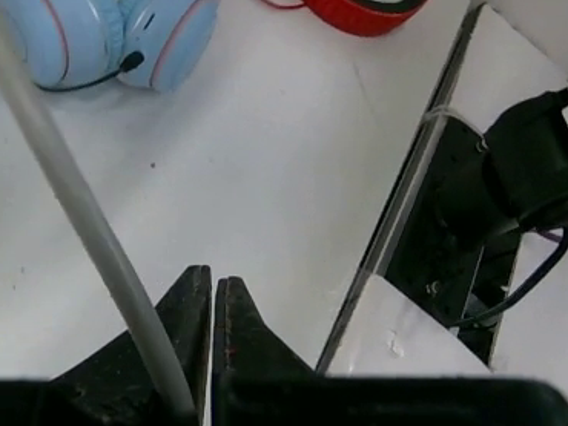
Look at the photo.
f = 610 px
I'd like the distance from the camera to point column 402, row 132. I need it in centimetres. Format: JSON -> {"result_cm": 54.8}
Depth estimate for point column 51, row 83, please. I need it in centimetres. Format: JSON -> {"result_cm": 35.6}
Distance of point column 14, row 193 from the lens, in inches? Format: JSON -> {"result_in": 13.7}
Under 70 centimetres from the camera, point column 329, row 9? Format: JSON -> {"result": true}
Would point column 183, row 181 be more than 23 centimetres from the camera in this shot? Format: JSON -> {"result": true}
